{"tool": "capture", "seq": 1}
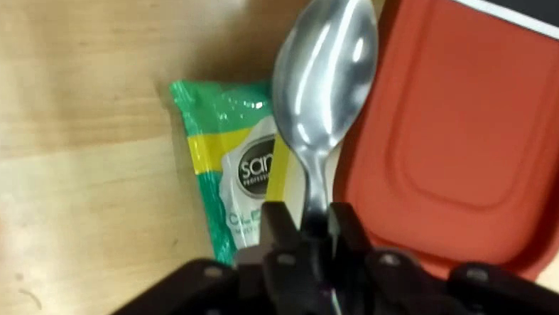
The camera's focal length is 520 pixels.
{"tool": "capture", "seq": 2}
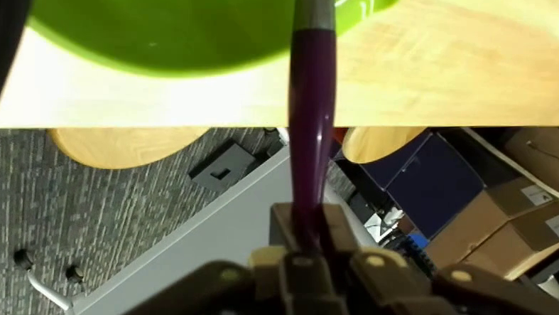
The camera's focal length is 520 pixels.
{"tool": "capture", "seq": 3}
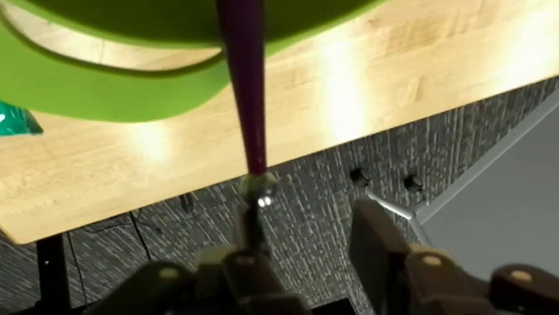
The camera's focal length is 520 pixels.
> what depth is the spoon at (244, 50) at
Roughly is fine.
~6 inches
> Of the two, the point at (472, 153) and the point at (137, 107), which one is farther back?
the point at (472, 153)
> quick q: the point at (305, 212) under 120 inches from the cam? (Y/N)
Y
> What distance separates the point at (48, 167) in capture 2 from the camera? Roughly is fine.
~67 inches
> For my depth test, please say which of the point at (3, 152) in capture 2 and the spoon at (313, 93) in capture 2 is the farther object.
the point at (3, 152) in capture 2
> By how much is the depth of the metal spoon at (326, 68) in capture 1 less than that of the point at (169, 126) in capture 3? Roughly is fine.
6 inches
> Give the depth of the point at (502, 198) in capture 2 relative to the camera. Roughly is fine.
~61 inches
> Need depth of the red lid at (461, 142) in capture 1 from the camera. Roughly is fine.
~10 inches
